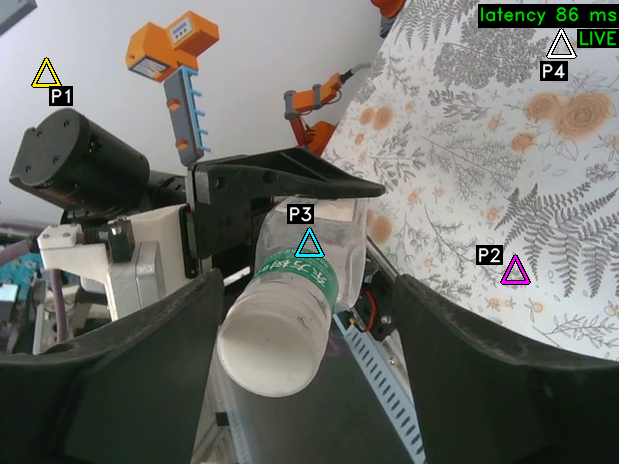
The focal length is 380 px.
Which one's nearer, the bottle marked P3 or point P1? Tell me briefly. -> Pretty sure it's the bottle marked P3.
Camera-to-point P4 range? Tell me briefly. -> It's about 15.3 inches away.
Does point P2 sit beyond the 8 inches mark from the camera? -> yes
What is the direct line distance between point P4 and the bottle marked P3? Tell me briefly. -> ~15.1 inches
